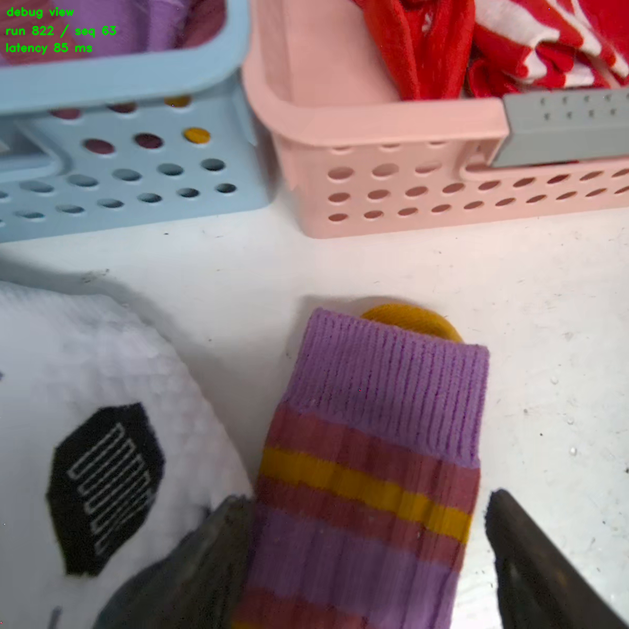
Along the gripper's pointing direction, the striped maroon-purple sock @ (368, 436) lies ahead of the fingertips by 4 centimetres.
